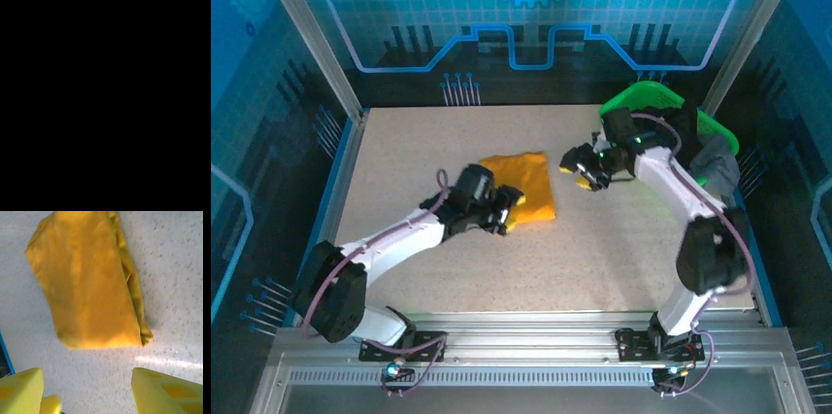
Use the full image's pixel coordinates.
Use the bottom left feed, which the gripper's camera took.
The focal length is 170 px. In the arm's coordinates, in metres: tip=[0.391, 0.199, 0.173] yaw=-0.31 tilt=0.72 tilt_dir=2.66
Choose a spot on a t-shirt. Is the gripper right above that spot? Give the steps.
T-shirt: pixel (88, 283)
Spot straight below the gripper: (170, 307)
Offset right in the image ≈ -0.102 m
Offset up in the image ≈ 0.026 m
Image right, in the arm's axes = (cos(yaw), sin(yaw)) = (cos(-0.31), sin(-0.31)) = (0.952, -0.305)
Image up, in the arm's axes = (-sin(yaw), cos(yaw)) = (0.305, 0.952)
Move = offset right × image right + offset up × image up = -0.102 × (0.952, -0.305) + 0.026 × (0.305, 0.952) = (-0.089, 0.056) m
Target = tip + move = (0.391, 0.199) + (-0.089, 0.056) = (0.302, 0.255) m
Distance to move = √((-0.089)² + 0.056²) = 0.105 m
Lined up (within 0.02 m)? 0.105 ≥ 0.02, so no
